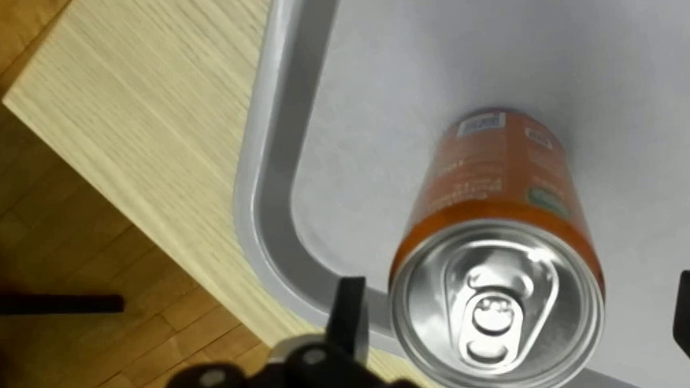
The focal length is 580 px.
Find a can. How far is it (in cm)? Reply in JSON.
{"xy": [494, 278], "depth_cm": 14.2}
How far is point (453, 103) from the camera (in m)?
0.229
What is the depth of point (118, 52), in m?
0.243
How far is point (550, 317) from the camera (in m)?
0.143
